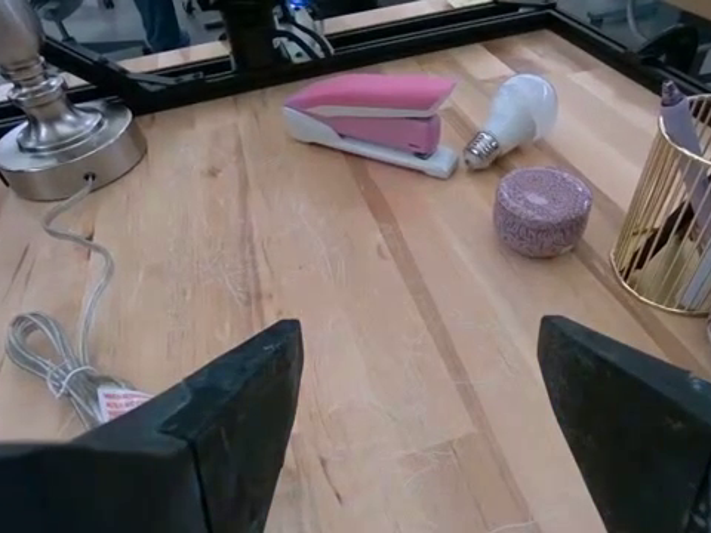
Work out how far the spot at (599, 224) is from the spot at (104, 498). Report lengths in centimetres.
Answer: 35.9 cm.
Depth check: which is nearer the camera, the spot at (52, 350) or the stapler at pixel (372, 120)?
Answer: The spot at (52, 350).
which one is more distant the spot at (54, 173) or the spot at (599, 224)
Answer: The spot at (54, 173).
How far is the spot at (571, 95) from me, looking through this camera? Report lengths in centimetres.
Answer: 46.8 cm.
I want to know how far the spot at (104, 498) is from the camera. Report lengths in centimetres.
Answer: 4.2 cm.
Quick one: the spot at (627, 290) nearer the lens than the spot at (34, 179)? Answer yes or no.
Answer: Yes.
